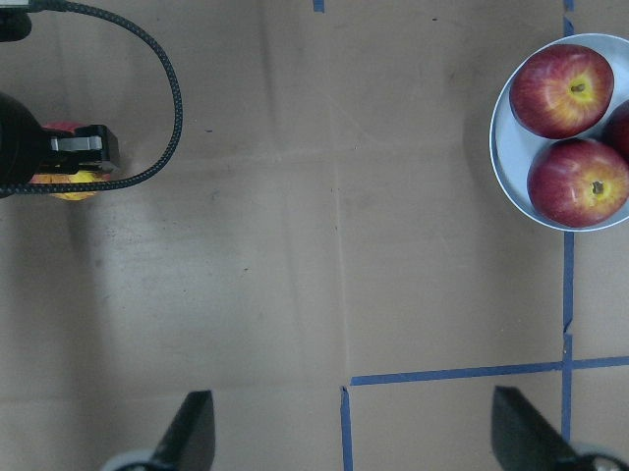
Prompt: Operator question: how far should I jog the arm left/right and up/down to center on the darker apple at <560, 95>, in millimeters? Answer in JSON. Count right and down as positive.
Response: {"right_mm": 184, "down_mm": -150}

Prompt: In this picture, how far from the camera is the darker apple at <560, 95>, in millimeters? Answer in JSON.
Response: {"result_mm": 370}

